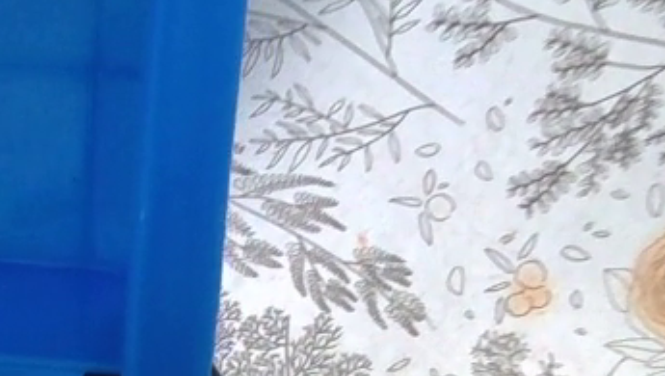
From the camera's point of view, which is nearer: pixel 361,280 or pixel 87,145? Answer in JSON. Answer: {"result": "pixel 87,145"}
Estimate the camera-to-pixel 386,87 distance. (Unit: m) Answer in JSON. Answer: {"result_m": 0.245}
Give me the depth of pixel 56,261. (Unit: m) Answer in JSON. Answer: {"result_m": 0.185}
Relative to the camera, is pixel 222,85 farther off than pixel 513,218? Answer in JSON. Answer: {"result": false}
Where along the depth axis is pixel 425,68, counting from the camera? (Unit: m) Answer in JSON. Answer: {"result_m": 0.246}
